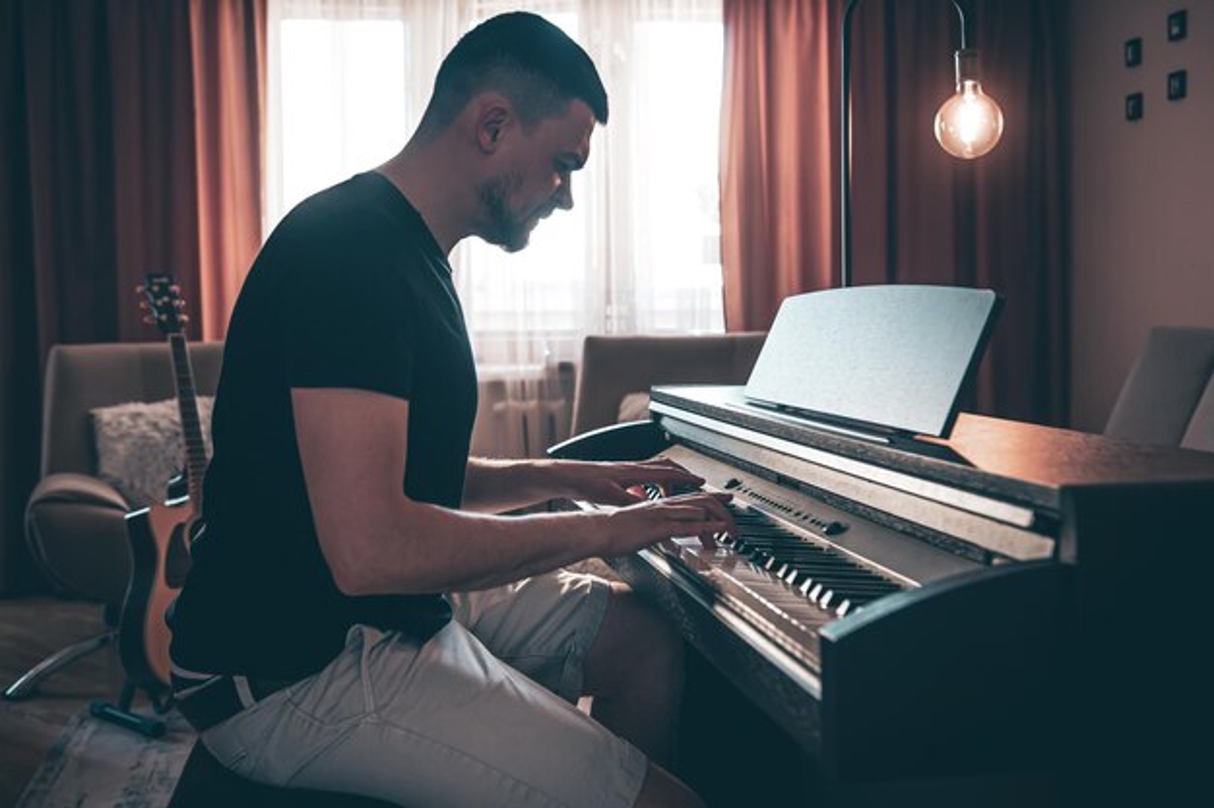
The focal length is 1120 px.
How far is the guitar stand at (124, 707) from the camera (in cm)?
280.5
